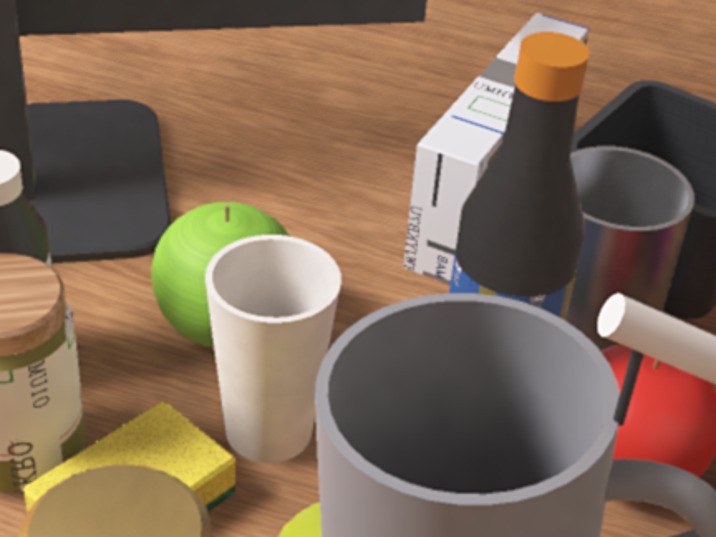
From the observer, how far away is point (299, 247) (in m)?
0.645

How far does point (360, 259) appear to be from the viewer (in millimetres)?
807

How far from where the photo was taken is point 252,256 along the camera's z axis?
0.647 m

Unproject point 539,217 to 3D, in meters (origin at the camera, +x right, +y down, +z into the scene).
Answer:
(0.083, -0.023, 0.589)

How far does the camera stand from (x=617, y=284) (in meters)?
0.701

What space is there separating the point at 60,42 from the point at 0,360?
17.99 inches

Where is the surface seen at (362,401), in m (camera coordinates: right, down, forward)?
(0.001, 0.035, 0.341)

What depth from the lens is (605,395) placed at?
1.011 ft

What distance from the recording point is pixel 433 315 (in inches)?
13.26

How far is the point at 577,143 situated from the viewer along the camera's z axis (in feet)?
2.576

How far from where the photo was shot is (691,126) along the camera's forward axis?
842mm

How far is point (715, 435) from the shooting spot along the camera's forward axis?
63.7 cm

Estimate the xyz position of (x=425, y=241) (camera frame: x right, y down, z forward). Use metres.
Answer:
(0.041, -0.017, 0.782)
